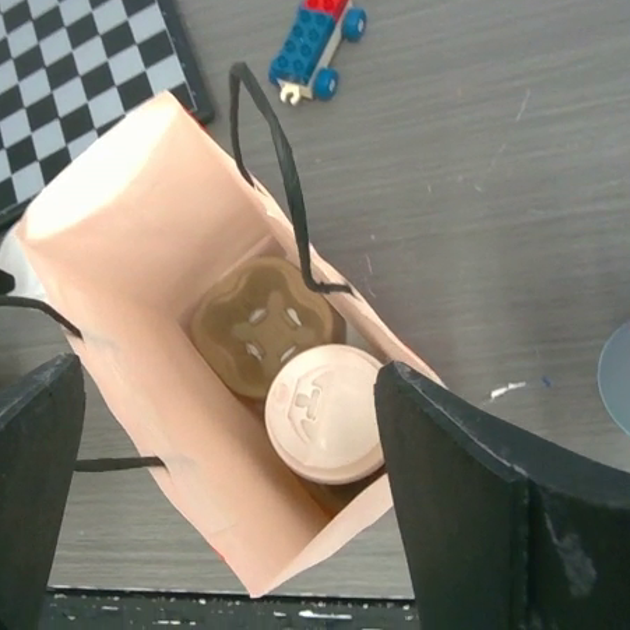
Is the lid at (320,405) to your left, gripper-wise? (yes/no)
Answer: No.
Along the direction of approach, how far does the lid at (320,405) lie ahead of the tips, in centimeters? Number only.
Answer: 11.4
